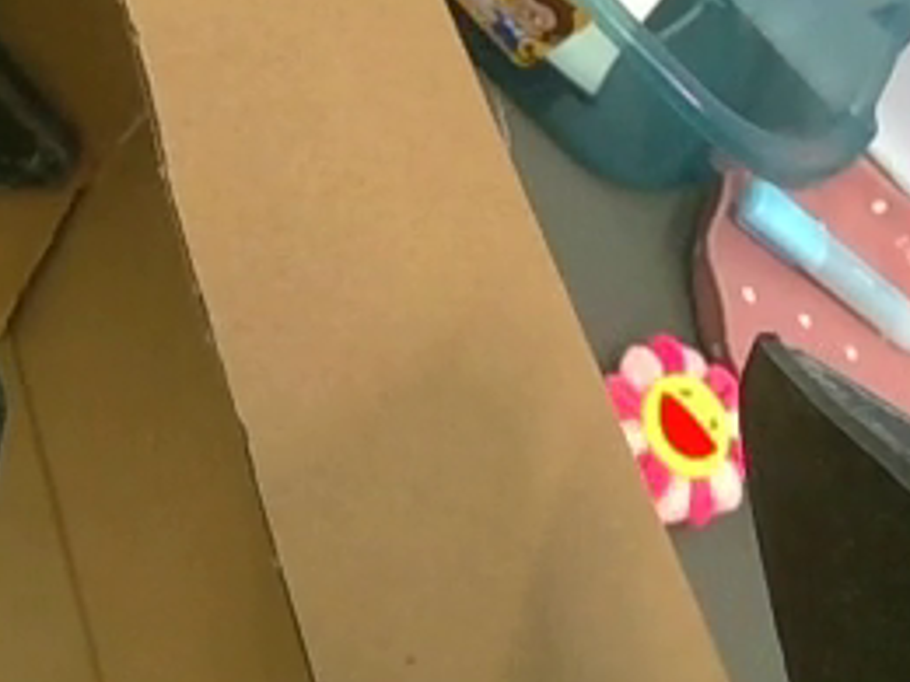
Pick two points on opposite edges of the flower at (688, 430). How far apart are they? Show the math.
Real span ≈ 6.9 cm
Opposite edges: (655, 337), (718, 512)
Span in the image = √((718 - 655)² + (512 - 337)²) = 186 px
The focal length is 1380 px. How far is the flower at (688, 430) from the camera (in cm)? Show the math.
Depth = focal length × real span / span in the image = 1380 × 6.9 / 186 = 51.2 cm
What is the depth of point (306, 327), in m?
0.174
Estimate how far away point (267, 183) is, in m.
0.180
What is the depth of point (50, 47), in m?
0.272
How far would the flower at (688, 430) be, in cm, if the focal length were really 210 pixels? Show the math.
Depth = focal length × real span / span in the image = 210 × 6.9 / 186 = 7.8 cm
